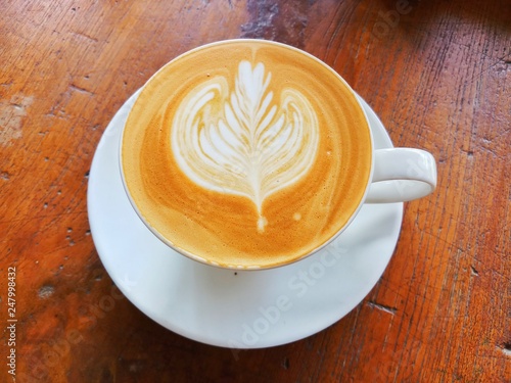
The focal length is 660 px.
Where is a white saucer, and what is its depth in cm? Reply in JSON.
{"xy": [228, 289], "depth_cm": 29.9}
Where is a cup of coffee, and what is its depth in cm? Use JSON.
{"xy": [258, 155], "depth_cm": 28.2}
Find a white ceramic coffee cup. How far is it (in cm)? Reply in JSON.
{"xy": [380, 187], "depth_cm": 29.6}
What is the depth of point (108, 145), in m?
0.311
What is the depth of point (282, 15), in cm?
36.7
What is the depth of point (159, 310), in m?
0.292
